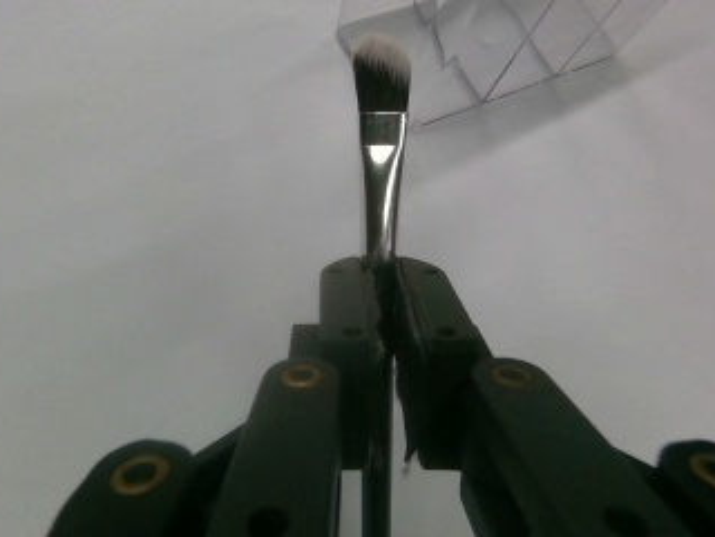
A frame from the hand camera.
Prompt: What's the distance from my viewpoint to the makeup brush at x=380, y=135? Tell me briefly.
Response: It's about 8.4 cm away.

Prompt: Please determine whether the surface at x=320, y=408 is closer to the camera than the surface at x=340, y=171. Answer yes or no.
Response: Yes

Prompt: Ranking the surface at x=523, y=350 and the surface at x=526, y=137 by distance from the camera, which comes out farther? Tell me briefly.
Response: The surface at x=526, y=137 is further.

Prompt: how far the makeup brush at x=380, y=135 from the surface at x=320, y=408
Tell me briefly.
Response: Roughly 4.7 cm.

